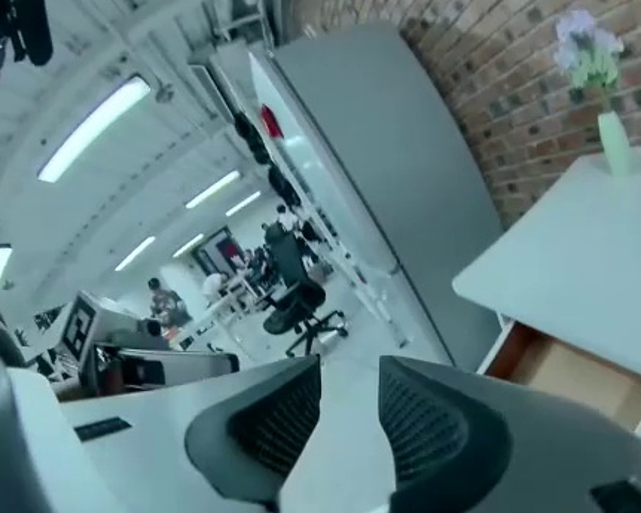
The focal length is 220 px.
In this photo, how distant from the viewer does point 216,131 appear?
2.847 meters

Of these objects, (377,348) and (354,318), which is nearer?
(377,348)

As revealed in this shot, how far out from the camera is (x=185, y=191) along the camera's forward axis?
4.101 meters

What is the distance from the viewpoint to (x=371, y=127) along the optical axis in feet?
2.247

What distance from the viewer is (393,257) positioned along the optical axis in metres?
0.751

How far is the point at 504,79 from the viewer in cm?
47.0

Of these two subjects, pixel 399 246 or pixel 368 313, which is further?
pixel 368 313

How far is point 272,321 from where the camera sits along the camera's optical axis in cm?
180.3

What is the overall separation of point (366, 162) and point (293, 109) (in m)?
0.300

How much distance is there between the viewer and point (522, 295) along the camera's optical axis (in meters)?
0.250

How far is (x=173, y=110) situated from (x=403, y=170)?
117.34 inches

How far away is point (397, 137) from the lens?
0.701 metres

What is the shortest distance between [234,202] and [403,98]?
4.286m

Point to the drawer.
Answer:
[582, 375]

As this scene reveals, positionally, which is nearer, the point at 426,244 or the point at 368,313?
the point at 426,244

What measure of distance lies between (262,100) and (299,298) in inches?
55.37

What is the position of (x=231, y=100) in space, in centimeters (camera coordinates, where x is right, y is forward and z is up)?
(-111.7, 228.3, 186.0)

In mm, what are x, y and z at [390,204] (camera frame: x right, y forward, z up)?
(239, 729, 179)
